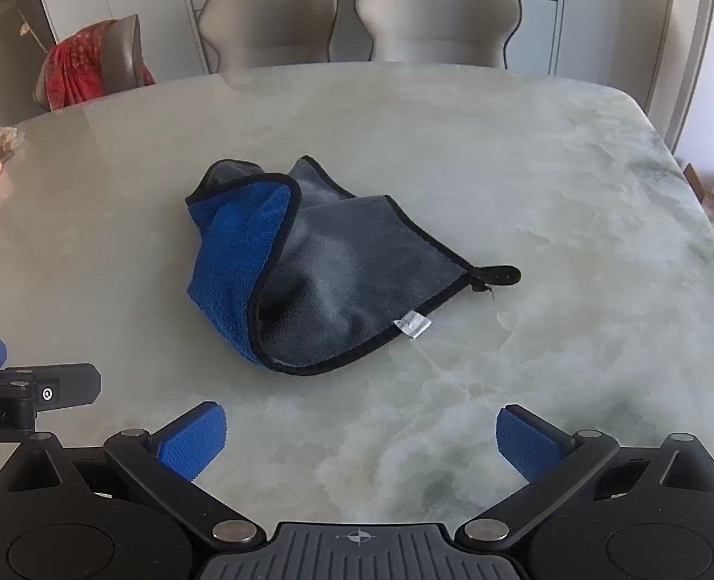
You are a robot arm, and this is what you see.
**Question:** Looking at this photo, would you say the crumpled towel at pixel (326,275) is nearer to the camera than the marble table at pixel (559,218)?
**Answer:** yes

**Question:** Next: depth of the spot at (113,255) minus depth of the spot at (172,481).
**Answer:** 0.333 m

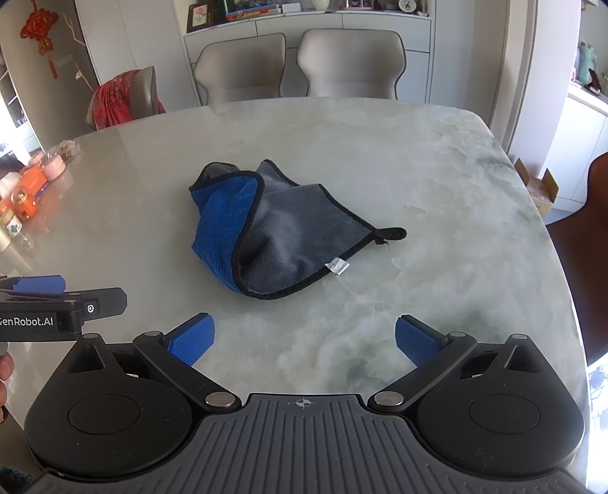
**Question:** Looking at this photo, would you say the spot at (524,204) is nearer to the camera than the spot at (126,173)?
**Answer:** yes

